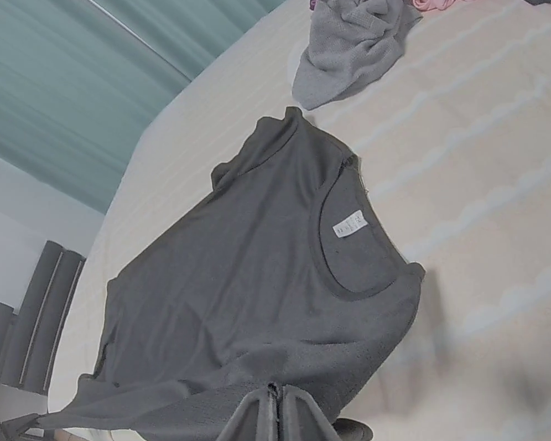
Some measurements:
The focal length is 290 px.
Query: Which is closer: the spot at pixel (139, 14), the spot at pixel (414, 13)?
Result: the spot at pixel (414, 13)
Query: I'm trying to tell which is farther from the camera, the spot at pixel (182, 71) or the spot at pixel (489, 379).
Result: the spot at pixel (182, 71)
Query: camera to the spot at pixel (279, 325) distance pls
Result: 265 mm
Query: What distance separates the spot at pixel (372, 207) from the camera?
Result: 274 mm
